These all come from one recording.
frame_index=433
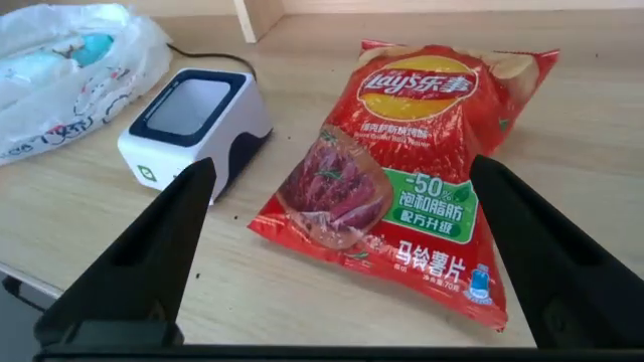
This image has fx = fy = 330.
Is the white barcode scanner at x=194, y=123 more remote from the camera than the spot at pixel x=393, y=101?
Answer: Yes.
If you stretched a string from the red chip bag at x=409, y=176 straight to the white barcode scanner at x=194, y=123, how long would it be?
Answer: 18.8 cm.
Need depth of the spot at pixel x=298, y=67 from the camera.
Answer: 43.2 cm.
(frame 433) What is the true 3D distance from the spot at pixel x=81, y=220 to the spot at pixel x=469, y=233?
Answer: 33.8 cm.
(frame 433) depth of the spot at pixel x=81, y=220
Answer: 31.1 cm.
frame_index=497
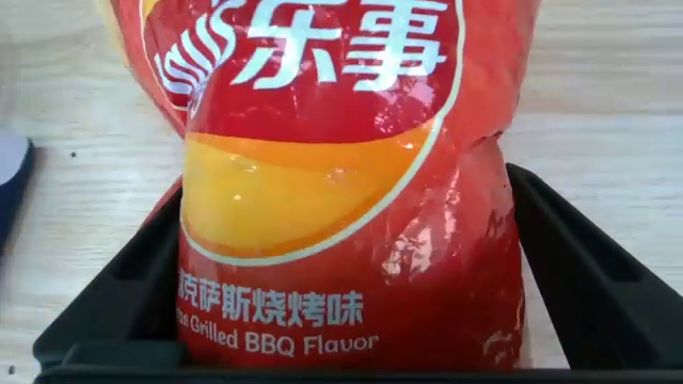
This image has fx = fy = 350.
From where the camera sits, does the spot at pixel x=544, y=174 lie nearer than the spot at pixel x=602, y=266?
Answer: No.
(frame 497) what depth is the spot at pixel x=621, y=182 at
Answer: 13.3 cm.
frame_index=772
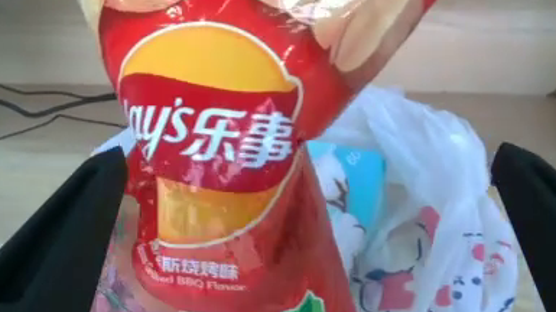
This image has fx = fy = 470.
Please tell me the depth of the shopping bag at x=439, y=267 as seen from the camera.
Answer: 24.9 cm.
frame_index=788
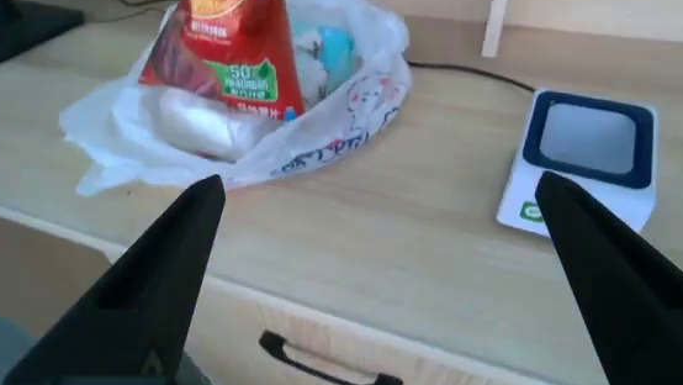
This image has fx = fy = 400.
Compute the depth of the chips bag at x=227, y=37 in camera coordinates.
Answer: 30.6 cm.
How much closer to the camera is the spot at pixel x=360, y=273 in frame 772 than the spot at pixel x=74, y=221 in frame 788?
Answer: 6.6 cm.
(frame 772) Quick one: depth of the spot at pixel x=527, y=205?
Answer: 10.9 cm.
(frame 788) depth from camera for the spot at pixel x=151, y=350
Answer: 7.6 cm.
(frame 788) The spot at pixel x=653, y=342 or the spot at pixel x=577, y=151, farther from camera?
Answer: The spot at pixel x=577, y=151.
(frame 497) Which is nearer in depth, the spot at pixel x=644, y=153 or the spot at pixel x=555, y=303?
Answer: The spot at pixel x=555, y=303.
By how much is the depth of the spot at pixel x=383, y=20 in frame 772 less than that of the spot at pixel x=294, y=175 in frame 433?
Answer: 8.6 cm.
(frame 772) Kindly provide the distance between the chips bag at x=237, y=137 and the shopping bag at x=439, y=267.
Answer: 15.7 cm.
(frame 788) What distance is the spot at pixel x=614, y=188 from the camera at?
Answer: 27.8 cm.
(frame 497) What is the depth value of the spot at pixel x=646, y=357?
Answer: 6.3 cm.
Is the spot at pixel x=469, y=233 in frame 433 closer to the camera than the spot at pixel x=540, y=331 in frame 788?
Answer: Yes.
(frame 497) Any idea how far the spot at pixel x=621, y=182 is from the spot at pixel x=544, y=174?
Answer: 2.8 cm.
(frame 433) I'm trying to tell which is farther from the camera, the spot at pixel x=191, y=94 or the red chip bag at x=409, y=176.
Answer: The spot at pixel x=191, y=94.
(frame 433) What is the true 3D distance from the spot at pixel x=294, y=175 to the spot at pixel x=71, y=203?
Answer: 25.0 cm.
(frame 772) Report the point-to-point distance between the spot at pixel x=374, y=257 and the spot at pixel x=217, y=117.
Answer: 18.8 cm.
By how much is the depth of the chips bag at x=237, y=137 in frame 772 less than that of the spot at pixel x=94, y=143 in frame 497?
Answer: 3.8 cm.
